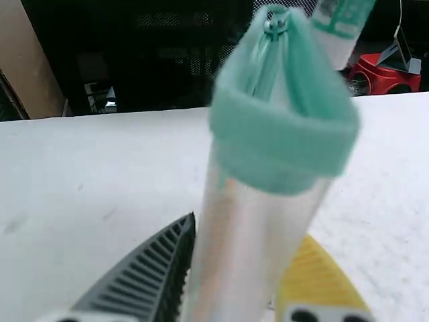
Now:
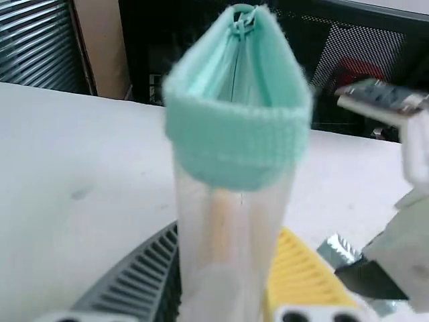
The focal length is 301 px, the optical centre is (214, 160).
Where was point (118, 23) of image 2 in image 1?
[33, 38]
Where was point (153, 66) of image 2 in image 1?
[84, 76]
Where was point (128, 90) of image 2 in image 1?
[64, 106]
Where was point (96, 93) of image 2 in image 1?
[27, 116]
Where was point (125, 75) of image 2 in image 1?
[55, 91]
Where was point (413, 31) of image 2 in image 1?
out of view
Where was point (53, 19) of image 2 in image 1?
out of view
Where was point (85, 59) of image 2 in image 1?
[4, 83]
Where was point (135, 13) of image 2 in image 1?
[51, 23]
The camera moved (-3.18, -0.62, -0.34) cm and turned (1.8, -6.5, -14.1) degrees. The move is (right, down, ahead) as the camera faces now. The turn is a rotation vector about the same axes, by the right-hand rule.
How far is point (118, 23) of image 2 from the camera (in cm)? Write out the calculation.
In image 1: (33, 38)
Lens distortion: small
Corrected for the turn = (33, 38) rotated by (-1.8, 6.5, 14.1) degrees = (109, 21)
Disparity in x = 109 - 118 = -9 px, too small to triangulate
Depth ≈ 117.7 cm
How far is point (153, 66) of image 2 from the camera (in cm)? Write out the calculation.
In image 1: (84, 76)
Lens distortion: small
Corrected for the turn = (84, 76) rotated by (-1.8, 6.5, 14.1) degrees = (145, 65)
Disparity in x = 145 - 153 = -8 px, too small to triangulate
Depth ≈ 166.9 cm
